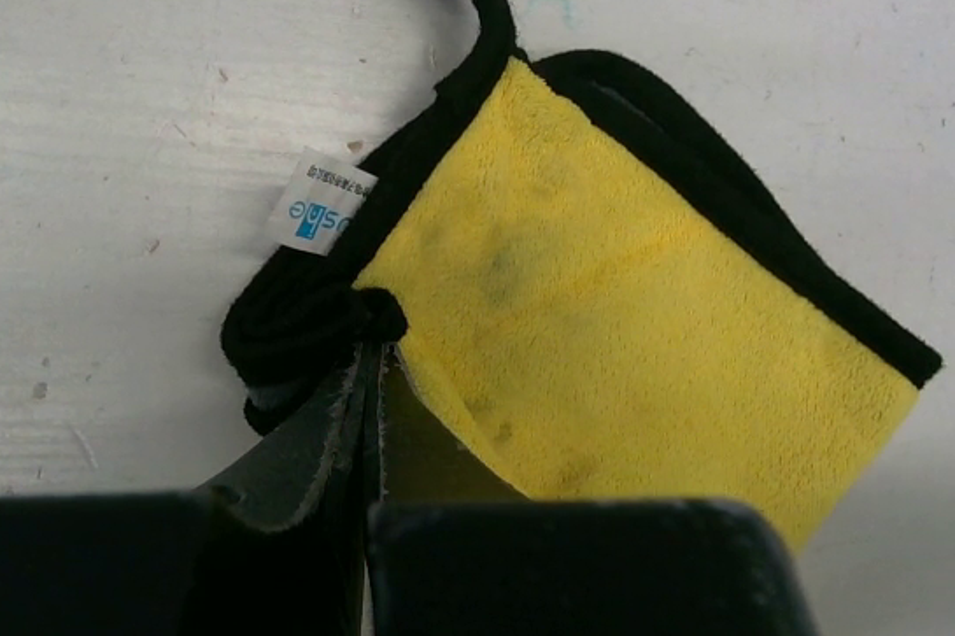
The white label width? Answer: Roughly 1.5cm
If I'm looking through this camera, how far away is the white label? Answer: Roughly 14.8cm
